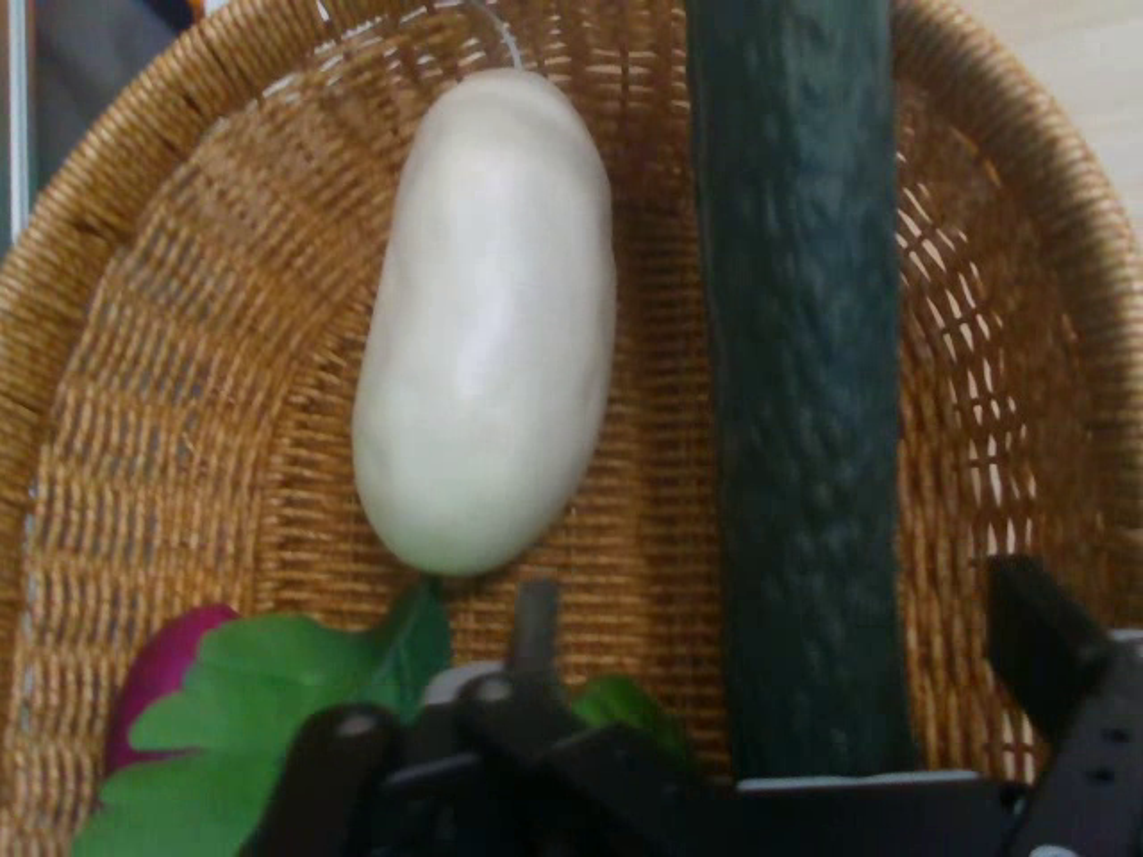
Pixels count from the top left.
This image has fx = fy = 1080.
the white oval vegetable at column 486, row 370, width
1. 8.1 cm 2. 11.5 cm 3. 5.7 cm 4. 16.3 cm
3.
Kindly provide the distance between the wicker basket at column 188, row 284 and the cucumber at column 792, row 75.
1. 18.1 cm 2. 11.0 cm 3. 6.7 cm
1.
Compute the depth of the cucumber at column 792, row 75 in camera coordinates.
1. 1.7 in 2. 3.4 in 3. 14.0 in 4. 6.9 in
4.
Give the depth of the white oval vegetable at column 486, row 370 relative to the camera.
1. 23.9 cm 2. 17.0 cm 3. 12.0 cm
1.
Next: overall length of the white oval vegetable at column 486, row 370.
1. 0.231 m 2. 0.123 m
2.
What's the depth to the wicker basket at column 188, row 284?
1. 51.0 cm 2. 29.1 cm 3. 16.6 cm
2.
